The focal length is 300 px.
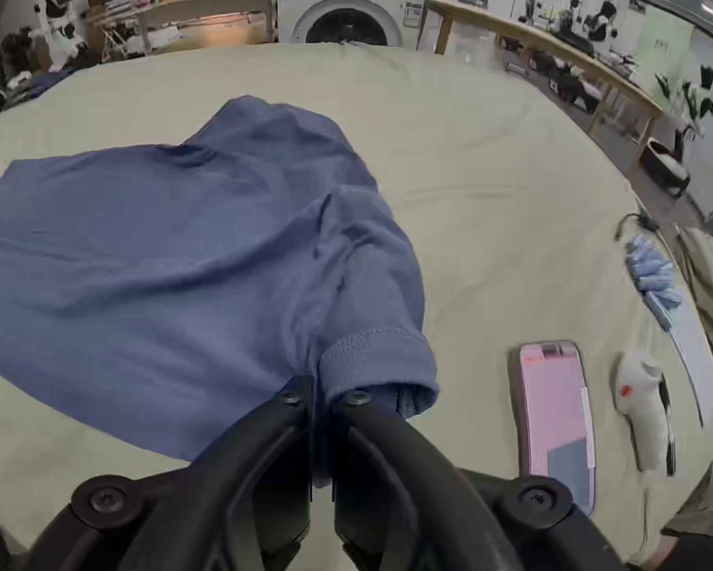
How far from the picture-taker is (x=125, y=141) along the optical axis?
320 mm

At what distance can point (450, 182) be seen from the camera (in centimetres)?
33.3

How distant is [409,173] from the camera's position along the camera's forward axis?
1.083ft

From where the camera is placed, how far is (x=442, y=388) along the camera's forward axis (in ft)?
0.69

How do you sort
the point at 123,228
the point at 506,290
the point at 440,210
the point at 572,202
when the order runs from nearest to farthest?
1. the point at 123,228
2. the point at 506,290
3. the point at 440,210
4. the point at 572,202

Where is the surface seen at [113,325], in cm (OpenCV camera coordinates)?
(-16.0, 3.2, 15.2)

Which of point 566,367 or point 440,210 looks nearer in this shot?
point 566,367

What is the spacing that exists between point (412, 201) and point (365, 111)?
0.21 metres

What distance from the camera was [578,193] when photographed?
1.258 feet

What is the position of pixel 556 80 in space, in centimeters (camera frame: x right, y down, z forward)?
(266.0, -244.8, 259.7)

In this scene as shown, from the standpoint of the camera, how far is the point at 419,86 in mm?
502

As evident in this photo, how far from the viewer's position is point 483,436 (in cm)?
19.4

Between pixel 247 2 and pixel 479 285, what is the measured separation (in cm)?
150.8

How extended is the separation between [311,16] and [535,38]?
3.166 feet

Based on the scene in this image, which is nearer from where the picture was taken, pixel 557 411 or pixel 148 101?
pixel 557 411

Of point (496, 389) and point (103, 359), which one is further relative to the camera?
point (496, 389)

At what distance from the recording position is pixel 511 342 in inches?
9.27

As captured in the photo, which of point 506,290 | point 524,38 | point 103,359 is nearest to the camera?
point 103,359

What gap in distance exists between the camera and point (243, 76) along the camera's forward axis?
46.5 centimetres

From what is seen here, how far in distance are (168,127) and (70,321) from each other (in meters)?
0.35

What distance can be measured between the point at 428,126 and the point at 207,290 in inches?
15.52

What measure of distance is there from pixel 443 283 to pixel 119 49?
5.01 m

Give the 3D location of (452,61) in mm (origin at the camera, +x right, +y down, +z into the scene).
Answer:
(308, -643, 680)
